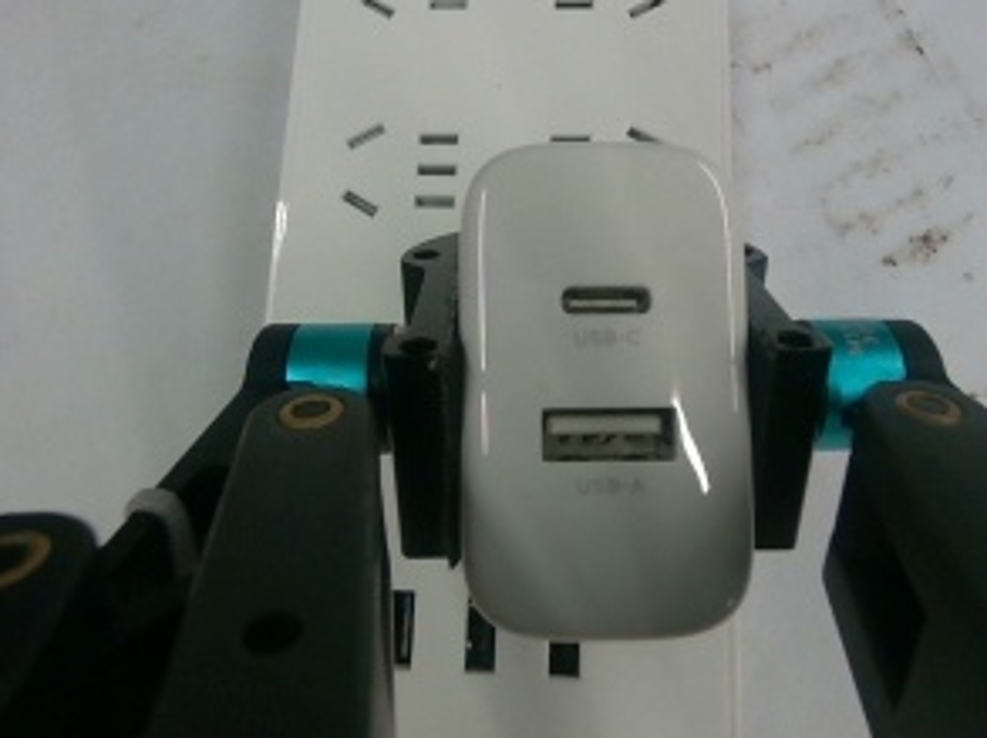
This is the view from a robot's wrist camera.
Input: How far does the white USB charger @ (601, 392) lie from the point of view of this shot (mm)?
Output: ~88 mm
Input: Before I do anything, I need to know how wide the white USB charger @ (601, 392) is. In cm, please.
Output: ~3.4 cm
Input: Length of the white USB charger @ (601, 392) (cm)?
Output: ~6.0 cm
